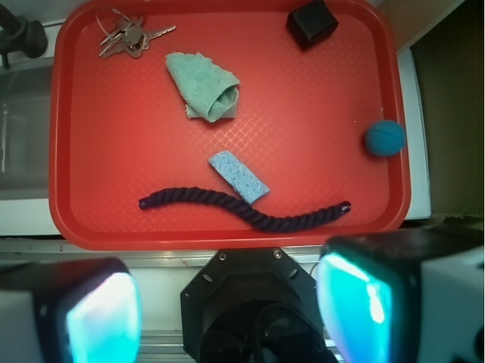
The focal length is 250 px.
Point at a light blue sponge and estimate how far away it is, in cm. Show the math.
Pixel: (239, 175)
Endpoints: (216, 153), (260, 198)
Span in pixels = sqrt((260 - 216)**2 + (198 - 153)**2) = 63 px
Actual span ~ 7.5 cm
Depth = focal length * actual span / span in pixels = 250 * 7.5 / 63 = 29.8 cm
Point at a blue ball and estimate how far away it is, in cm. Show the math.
Pixel: (385, 138)
Endpoints: (365, 138), (405, 138)
Span in pixels = 405 - 365 = 40 px
Actual span ~ 4.5 cm
Depth = focal length * actual span / span in pixels = 250 * 4.5 / 40 = 28.1 cm
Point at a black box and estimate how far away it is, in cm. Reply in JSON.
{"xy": [311, 22], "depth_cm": 29.9}
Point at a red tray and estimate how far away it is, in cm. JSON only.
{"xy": [114, 150], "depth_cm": 30.9}
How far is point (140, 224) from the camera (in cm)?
30.3
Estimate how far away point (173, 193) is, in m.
0.296
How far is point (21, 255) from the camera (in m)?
0.310
